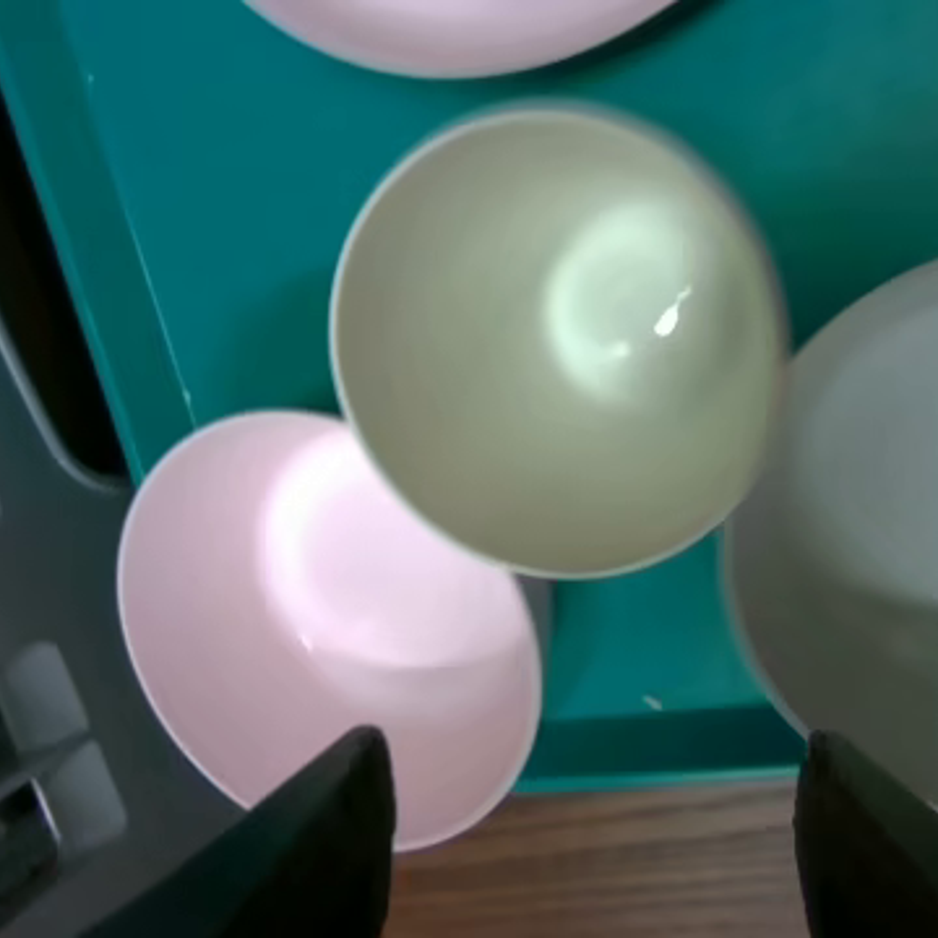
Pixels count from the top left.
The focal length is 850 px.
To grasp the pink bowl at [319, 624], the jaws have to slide left.
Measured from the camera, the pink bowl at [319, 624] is 0.27 metres away.
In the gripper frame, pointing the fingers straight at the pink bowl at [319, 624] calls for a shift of 0.09 metres left and 0.08 metres down.
